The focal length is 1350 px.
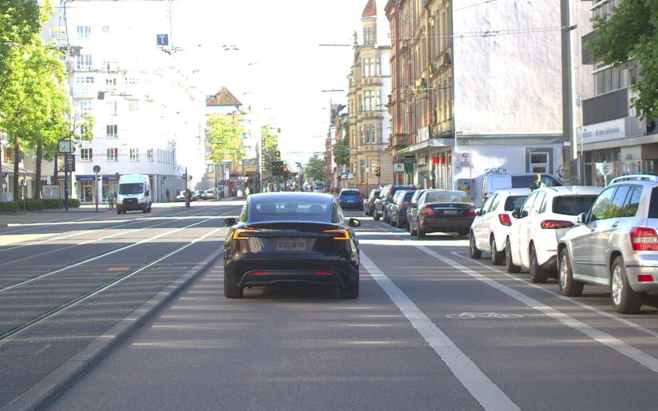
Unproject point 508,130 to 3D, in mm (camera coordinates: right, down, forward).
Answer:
(9460, -3938, 70952)

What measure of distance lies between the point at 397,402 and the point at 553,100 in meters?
62.6

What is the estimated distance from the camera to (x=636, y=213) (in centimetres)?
1664

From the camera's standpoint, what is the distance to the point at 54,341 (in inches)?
509

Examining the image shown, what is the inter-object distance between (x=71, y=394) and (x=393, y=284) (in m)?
11.0

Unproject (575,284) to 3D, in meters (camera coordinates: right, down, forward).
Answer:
(3.46, 1.11, 18.98)

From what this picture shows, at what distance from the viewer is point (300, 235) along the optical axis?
17236 mm

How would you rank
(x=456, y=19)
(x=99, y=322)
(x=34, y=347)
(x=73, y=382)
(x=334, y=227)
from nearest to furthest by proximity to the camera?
(x=73, y=382), (x=34, y=347), (x=99, y=322), (x=334, y=227), (x=456, y=19)

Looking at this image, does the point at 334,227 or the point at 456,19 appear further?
the point at 456,19

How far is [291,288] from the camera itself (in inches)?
685

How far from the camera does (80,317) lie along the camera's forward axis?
15216 millimetres

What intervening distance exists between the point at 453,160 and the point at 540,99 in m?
7.59

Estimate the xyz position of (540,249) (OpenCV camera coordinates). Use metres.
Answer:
(3.47, 0.72, 22.15)

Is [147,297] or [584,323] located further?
[147,297]

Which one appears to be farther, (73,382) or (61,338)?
(61,338)

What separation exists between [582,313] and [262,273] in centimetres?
397

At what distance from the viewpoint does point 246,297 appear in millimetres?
17691

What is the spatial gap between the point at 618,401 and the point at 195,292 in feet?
33.4

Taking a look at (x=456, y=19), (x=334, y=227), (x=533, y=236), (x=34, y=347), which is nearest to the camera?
(x=34, y=347)

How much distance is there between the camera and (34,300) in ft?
58.5

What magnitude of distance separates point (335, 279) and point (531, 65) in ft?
182

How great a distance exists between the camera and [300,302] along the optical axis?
1769 cm

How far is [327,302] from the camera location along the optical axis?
1774 centimetres
